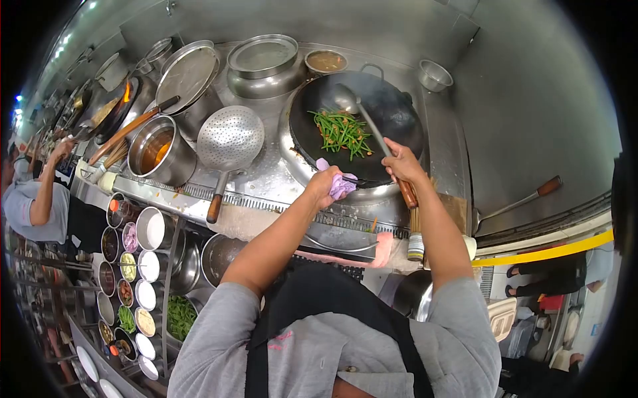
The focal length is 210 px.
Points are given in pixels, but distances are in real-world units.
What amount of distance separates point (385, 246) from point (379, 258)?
4.0 cm

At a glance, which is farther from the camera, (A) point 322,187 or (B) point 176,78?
(B) point 176,78

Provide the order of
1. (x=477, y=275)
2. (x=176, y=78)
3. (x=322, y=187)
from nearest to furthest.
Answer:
(x=322, y=187)
(x=176, y=78)
(x=477, y=275)

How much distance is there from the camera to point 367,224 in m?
0.674

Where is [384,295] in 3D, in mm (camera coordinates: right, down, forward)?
(439, 586, 1153)

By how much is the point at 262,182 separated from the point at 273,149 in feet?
0.436

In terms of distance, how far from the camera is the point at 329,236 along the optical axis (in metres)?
0.597

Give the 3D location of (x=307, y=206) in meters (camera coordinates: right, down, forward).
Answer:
(-0.017, 0.007, 0.433)

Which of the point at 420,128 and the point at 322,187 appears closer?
the point at 322,187

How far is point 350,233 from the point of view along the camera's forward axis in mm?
603

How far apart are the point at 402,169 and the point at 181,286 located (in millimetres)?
1040

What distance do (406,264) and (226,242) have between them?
74.0 cm

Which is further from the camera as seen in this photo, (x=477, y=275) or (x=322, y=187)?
(x=477, y=275)

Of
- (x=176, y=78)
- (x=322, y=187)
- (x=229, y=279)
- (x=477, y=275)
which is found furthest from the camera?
(x=477, y=275)

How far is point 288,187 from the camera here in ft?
2.282

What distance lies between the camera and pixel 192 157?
0.668 m

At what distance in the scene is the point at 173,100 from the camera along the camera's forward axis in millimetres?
536

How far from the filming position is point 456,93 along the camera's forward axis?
0.716 m

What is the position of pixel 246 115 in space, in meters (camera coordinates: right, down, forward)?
(-0.253, -0.325, 0.670)

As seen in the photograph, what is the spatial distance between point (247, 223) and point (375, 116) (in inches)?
23.62

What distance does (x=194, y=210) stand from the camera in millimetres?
609

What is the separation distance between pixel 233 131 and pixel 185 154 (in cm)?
20.3

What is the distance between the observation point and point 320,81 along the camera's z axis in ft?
2.091
